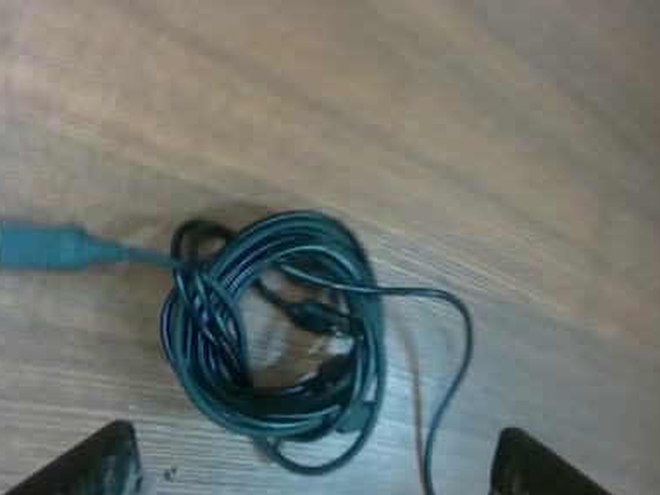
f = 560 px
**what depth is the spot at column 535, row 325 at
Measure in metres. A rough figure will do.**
I'd say 0.35 metres.

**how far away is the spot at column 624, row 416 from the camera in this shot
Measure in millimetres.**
Its depth is about 407 millimetres.

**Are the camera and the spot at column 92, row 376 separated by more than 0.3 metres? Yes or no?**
no

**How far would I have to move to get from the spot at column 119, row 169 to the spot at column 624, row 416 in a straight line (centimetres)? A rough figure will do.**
I'd say 39 centimetres.

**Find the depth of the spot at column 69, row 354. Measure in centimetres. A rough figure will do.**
Around 19 centimetres.

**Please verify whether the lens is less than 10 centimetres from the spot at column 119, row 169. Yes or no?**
no

